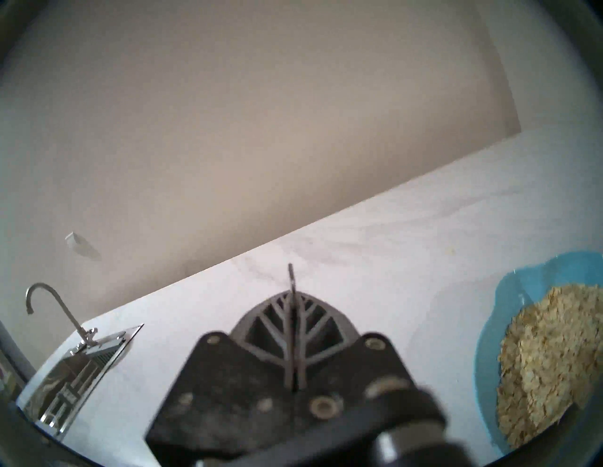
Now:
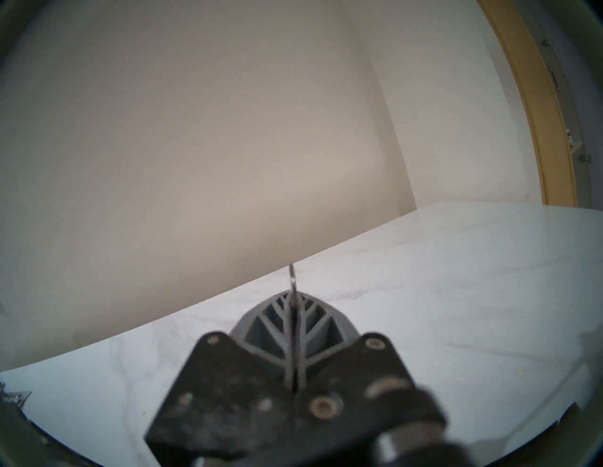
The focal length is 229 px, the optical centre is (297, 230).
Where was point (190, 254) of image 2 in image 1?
[302, 176]
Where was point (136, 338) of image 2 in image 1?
[265, 253]
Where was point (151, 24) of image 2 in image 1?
out of view
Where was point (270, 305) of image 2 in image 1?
on the gripper
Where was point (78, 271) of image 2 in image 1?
[191, 201]
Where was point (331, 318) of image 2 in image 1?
on the gripper
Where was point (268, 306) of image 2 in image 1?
on the gripper
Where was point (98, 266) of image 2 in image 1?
[212, 193]
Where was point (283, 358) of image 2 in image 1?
on the gripper
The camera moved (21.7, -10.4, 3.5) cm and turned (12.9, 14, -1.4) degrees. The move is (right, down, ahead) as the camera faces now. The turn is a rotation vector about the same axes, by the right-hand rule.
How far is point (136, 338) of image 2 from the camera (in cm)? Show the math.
Same point in image 1: (265, 253)
Lens distortion: too large to triangulate
Depth by eye ≈ 63.4 cm
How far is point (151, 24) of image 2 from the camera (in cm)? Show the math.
Same point in image 1: out of view, so can't triangulate
Depth by eye ≈ 70.4 cm
